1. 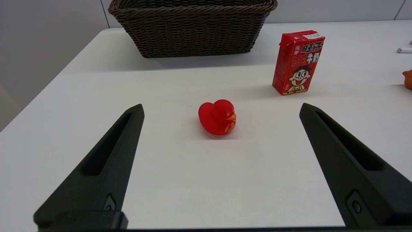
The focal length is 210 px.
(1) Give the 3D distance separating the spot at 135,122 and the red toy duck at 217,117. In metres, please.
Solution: 0.15 metres.
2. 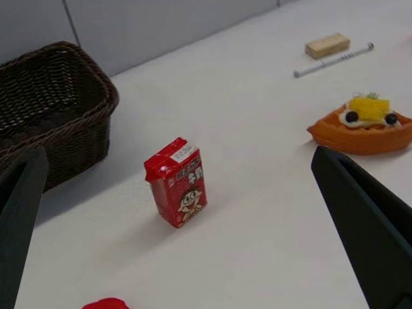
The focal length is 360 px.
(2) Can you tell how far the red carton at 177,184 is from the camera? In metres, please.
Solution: 0.34 metres.
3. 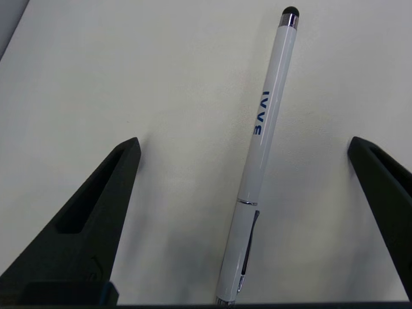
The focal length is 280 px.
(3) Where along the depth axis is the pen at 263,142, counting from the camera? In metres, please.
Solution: 0.13 metres.
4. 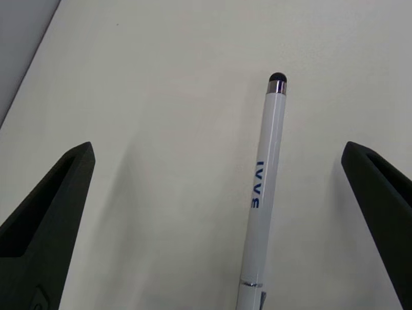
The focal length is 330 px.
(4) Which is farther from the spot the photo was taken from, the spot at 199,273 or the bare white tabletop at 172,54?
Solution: The bare white tabletop at 172,54.
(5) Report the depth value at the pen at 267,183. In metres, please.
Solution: 0.15 metres.
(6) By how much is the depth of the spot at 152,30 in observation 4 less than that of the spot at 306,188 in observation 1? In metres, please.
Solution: 0.03 metres.
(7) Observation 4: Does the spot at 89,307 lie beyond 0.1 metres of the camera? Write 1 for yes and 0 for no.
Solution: 1
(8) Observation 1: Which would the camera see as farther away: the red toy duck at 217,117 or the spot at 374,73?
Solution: The spot at 374,73.
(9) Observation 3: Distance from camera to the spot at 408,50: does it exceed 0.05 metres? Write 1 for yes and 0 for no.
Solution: 1
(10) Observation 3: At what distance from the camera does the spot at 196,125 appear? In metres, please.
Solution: 0.14 metres.
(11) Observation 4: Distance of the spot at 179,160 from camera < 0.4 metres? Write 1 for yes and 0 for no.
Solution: 1
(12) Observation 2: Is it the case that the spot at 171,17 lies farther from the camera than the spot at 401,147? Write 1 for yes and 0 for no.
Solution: 1
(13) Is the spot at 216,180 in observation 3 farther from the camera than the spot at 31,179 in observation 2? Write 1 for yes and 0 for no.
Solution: 1
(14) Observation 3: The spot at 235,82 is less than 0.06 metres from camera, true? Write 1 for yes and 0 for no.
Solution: 0
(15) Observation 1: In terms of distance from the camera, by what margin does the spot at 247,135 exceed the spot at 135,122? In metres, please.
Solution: 0.16 metres.
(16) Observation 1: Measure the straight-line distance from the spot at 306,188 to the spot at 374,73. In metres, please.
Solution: 0.30 metres.
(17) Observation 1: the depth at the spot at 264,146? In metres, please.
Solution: 0.25 metres.
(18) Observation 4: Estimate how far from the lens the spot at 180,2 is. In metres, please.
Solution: 0.17 metres.
